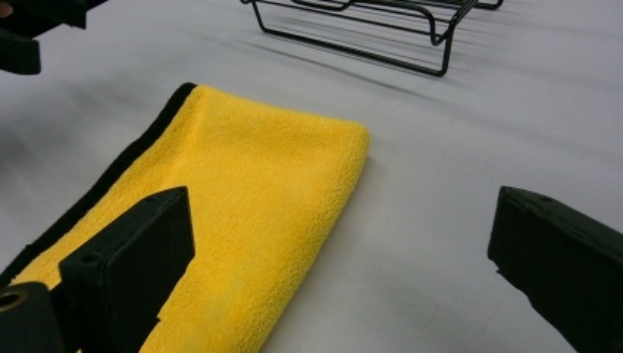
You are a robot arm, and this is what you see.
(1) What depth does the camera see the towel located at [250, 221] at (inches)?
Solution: That's 6.7 in.
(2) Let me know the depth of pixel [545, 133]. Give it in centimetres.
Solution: Depth: 18.7 cm.
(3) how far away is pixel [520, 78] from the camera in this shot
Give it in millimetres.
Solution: Roughly 220 mm from the viewpoint.
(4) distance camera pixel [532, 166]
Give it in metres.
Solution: That's 0.174 m.
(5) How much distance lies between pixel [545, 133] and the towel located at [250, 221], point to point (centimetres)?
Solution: Estimated: 17.8 cm.
